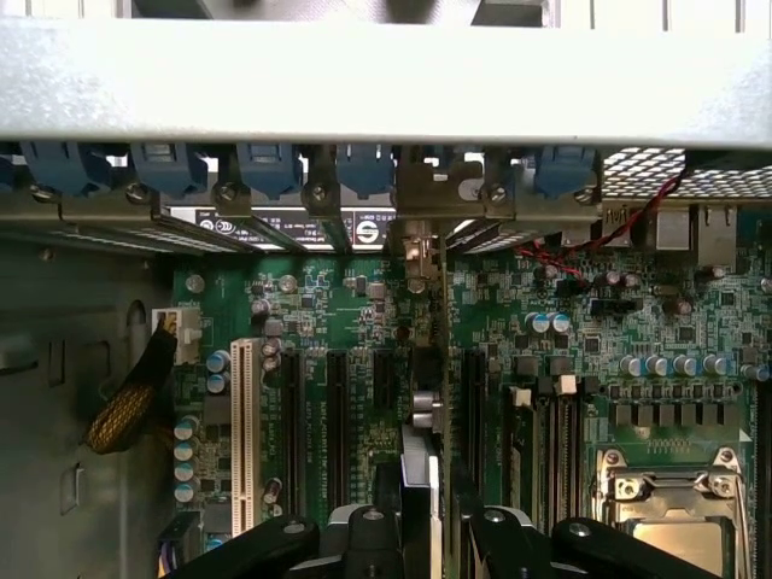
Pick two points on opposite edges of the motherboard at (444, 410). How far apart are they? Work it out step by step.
Physical size ≈ 27.3 cm
Opposite edges: (175, 410), (756, 410)
Size in the image = 756 - 175 = 581 px
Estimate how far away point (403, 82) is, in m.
0.066
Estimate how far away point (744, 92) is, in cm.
6.9
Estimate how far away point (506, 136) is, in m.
0.068
